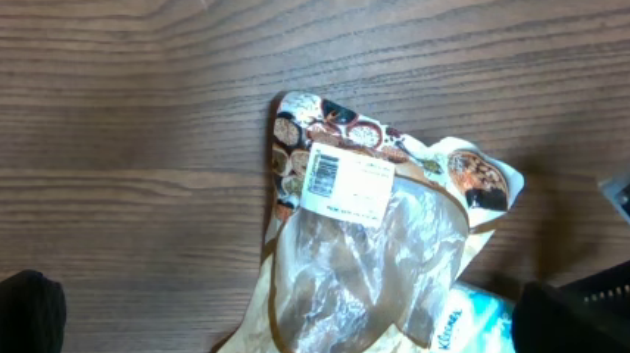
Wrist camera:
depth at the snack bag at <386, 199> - 270 mm
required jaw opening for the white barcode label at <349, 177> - 48 mm
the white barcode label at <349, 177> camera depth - 271 mm
